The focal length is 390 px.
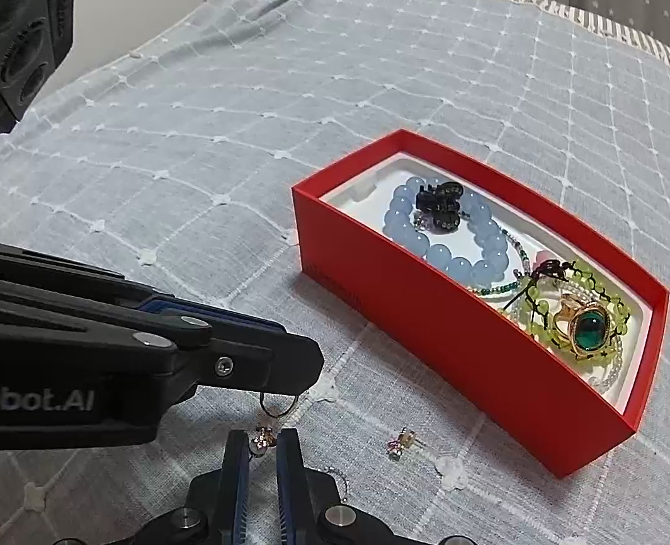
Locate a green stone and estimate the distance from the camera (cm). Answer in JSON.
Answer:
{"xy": [588, 324], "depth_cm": 13.3}

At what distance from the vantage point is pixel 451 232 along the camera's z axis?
19.0 centimetres

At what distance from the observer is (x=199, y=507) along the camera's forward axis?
0.241ft

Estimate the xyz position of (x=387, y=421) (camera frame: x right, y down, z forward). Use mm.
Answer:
(24, 62, 157)

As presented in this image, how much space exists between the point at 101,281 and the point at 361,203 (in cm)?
13.6

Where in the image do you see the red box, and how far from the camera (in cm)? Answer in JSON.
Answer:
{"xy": [440, 352], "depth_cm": 16.4}

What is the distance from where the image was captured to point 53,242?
0.248m

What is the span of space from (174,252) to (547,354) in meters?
0.210

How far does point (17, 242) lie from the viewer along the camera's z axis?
25.6 cm

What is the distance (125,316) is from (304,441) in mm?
107

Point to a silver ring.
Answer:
[336, 475]

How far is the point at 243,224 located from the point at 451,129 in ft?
0.760

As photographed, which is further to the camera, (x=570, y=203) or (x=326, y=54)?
(x=326, y=54)

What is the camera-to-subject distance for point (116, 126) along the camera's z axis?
40.7 centimetres

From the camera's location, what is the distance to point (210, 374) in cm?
8.8

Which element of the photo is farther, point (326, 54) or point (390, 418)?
point (326, 54)

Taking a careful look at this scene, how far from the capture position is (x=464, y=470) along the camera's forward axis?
141 millimetres

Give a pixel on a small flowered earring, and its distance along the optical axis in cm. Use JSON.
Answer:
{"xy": [262, 438], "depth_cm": 14.6}

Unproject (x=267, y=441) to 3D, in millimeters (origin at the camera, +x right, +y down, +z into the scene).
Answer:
(-27, 69, 145)

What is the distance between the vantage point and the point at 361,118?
0.364 m
